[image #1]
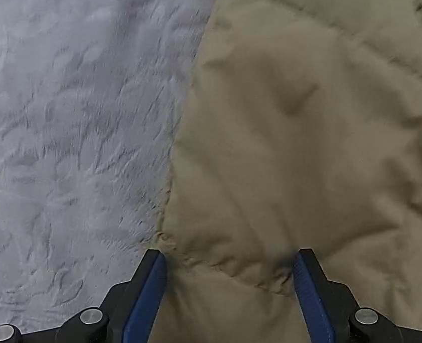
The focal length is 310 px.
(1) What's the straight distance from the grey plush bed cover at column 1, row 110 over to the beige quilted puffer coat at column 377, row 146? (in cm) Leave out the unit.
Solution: 21.5
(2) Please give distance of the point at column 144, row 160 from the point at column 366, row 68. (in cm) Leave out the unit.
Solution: 11.9
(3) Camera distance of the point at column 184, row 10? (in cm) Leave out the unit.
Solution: 18.1
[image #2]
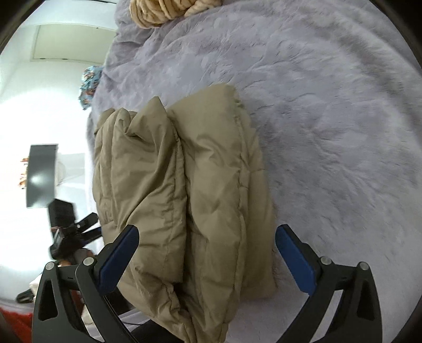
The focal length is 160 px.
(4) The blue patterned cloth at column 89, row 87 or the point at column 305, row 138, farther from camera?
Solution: blue patterned cloth at column 89, row 87
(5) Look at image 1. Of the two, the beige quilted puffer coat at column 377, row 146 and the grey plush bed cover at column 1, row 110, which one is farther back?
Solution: grey plush bed cover
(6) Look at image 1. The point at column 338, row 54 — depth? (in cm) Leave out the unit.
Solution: 12.4
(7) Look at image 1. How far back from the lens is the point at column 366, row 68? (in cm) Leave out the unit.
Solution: 12.4
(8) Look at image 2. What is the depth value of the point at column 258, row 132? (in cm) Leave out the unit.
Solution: 17.4
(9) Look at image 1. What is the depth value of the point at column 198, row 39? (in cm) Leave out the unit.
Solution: 17.7
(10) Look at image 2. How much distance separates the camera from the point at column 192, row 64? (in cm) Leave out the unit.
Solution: 24.3
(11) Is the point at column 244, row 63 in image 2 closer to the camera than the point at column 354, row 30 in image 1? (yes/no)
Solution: no
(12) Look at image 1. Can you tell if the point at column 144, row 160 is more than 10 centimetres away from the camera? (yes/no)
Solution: yes
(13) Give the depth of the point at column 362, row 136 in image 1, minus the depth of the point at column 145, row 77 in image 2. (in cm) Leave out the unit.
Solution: -23.6
